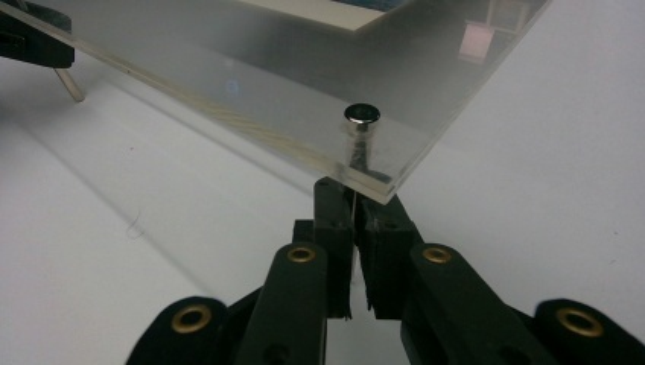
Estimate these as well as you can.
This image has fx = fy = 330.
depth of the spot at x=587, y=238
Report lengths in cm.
12.5
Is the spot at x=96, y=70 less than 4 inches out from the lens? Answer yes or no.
no
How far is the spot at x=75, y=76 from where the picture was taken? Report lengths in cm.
23.2
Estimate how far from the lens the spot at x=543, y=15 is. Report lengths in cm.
21.3
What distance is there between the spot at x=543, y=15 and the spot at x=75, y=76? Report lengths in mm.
321
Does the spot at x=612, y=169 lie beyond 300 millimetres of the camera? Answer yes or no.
no
